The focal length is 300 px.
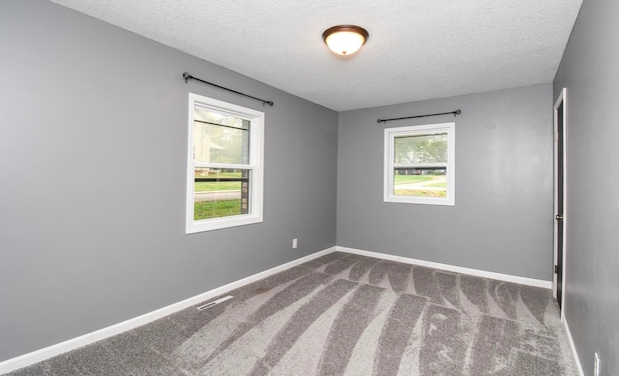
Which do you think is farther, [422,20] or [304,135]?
[304,135]

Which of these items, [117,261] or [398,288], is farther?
[398,288]

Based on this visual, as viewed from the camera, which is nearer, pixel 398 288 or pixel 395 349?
pixel 395 349

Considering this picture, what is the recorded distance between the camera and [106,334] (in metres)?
2.41

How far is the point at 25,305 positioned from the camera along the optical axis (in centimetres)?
203

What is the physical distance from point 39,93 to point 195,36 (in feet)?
3.98

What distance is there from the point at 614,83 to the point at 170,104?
306 centimetres

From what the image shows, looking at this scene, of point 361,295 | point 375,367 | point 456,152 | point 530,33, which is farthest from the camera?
point 456,152

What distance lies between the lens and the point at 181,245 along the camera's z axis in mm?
2952

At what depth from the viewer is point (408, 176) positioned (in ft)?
15.6

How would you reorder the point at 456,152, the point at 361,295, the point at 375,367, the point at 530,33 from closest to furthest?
the point at 375,367 → the point at 530,33 → the point at 361,295 → the point at 456,152

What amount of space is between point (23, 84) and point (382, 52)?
278 centimetres

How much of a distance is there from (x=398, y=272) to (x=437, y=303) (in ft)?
3.36

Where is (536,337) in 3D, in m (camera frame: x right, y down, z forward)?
(1.84, 1.21, 2.47)

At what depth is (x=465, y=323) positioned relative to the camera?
2702 mm

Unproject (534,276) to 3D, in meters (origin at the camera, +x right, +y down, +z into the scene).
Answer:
(2.77, 1.09, 3.75)

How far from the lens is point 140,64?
260cm

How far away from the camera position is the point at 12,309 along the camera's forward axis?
1.98m

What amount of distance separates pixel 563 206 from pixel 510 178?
1.24 m

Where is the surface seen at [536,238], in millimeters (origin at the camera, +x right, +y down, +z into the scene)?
(2784, 621, 3737)

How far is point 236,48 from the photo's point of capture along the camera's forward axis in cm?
283

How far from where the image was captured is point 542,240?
370cm

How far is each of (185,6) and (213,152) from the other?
154cm
